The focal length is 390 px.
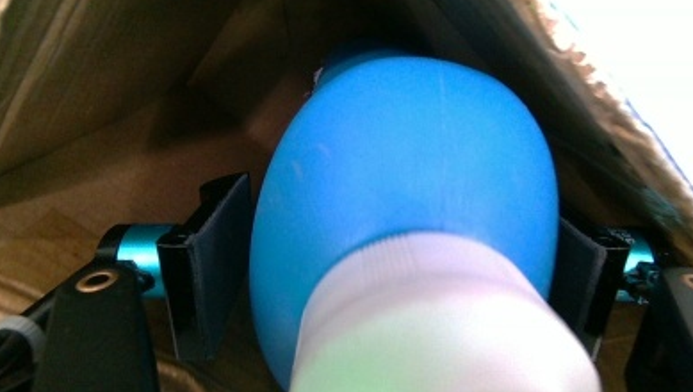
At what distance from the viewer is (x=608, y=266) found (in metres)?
0.076

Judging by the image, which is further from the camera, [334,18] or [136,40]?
[334,18]

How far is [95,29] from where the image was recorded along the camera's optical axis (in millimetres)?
84

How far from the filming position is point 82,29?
0.259 ft

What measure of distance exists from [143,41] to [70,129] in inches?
1.30

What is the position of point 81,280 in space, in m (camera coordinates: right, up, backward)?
(-0.045, -0.014, -0.065)

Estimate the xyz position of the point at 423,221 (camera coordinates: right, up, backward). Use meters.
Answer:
(0.013, -0.004, -0.065)

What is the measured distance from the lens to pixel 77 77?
0.296 ft

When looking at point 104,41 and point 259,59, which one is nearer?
point 104,41

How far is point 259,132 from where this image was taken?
0.724 ft

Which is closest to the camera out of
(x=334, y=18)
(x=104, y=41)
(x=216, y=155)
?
(x=104, y=41)

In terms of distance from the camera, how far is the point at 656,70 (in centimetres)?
21.5

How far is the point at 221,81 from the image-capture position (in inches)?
8.24

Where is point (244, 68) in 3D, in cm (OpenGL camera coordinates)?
(-5.5, 6.9, -20.7)

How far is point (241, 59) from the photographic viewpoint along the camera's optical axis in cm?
20.6

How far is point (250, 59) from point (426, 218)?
17.3 cm

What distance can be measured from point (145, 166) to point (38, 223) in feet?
0.146

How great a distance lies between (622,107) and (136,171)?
0.419ft

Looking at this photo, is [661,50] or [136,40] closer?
[136,40]

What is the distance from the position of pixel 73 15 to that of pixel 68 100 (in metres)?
0.029

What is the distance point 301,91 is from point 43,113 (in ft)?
0.458

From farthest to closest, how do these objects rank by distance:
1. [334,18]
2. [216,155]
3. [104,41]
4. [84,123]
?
[334,18]
[216,155]
[84,123]
[104,41]

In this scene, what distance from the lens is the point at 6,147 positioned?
0.081 meters
